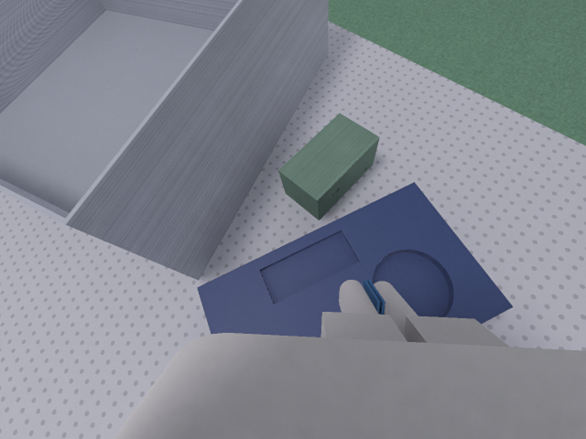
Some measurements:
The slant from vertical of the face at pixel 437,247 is 90°.
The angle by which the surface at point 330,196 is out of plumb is 1°.
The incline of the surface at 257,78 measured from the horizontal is 90°.
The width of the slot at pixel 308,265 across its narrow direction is 26 mm.
